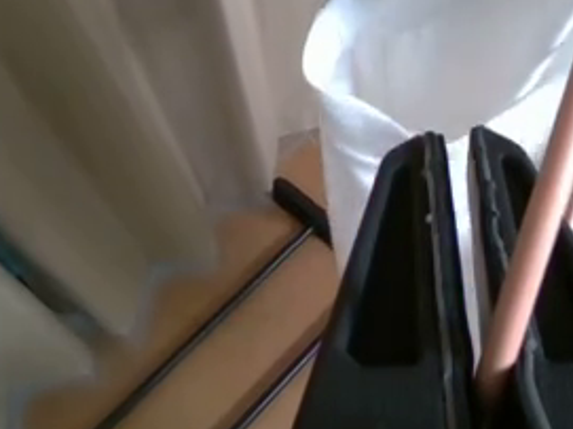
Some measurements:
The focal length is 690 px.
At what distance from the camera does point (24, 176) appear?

About 37.8 inches.

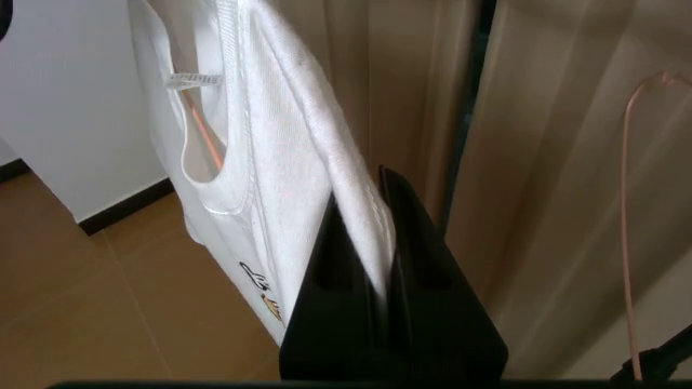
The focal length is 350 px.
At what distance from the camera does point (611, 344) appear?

About 27.4 inches.

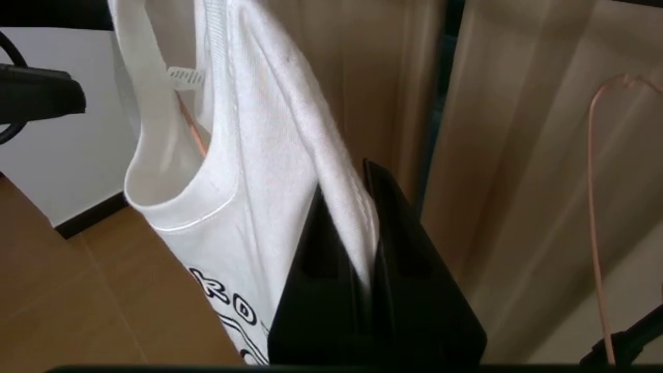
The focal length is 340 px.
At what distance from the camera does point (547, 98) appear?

About 20.2 inches.

